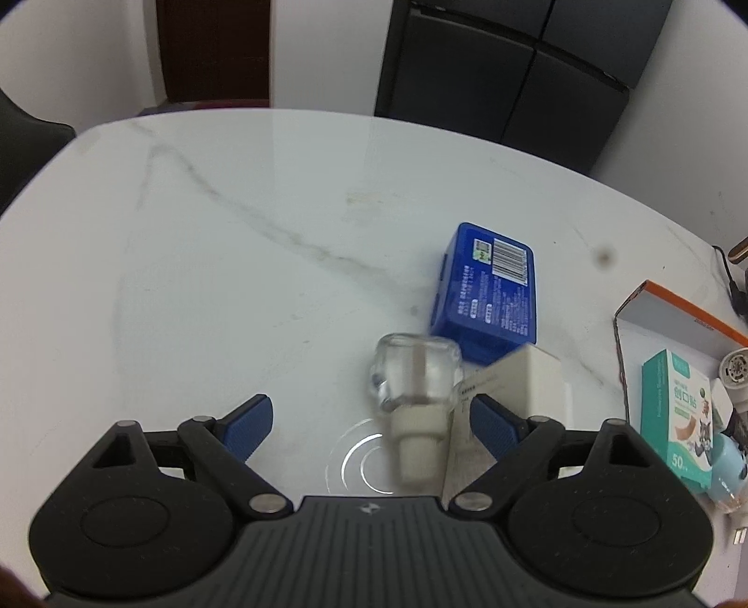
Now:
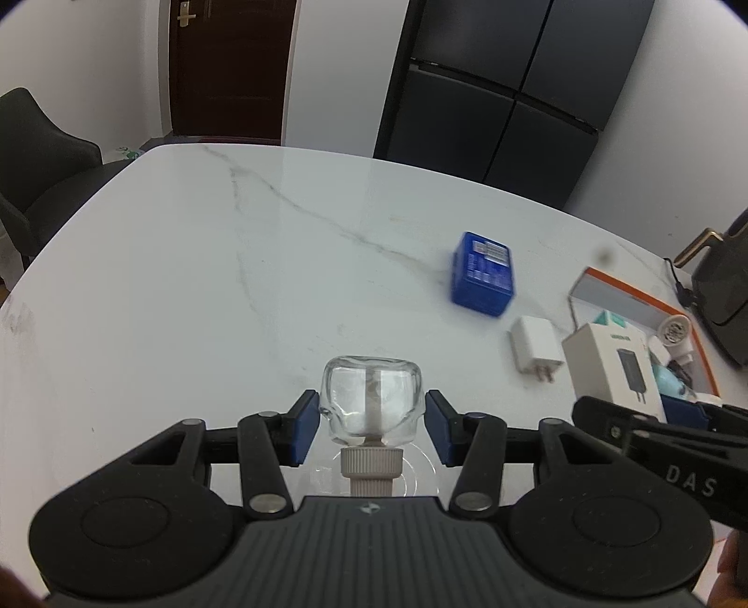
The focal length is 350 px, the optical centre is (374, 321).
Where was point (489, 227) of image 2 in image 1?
[501, 207]
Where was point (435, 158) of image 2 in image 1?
[444, 114]
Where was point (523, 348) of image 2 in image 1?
hidden
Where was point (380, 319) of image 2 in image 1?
[300, 389]
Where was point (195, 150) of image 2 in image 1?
[125, 128]
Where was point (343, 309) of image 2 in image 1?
[245, 370]
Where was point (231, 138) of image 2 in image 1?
[228, 102]
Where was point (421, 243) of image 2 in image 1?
[391, 239]
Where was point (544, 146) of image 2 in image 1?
[569, 103]
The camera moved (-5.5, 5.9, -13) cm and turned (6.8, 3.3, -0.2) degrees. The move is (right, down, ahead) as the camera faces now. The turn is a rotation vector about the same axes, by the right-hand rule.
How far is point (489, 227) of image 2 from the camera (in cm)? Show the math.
In image 1: (501, 207)
Lens distortion: too large to triangulate
Depth ~ 44.6 cm
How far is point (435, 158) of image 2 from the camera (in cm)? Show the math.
In image 1: (444, 114)
Lens distortion: too large to triangulate
Depth ~ 121.8 cm
